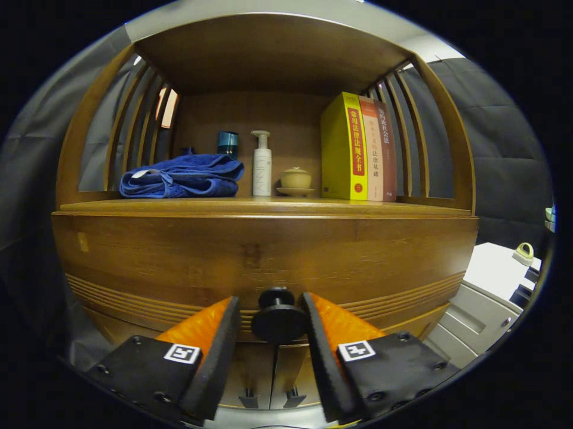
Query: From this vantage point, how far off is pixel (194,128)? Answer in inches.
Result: 18.7
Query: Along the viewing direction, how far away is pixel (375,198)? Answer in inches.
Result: 14.3
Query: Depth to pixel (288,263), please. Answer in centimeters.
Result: 14.6
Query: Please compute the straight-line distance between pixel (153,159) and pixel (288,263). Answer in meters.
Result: 0.425
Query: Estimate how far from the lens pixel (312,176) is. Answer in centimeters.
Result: 53.1
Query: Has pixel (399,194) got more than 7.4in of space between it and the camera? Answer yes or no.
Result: yes
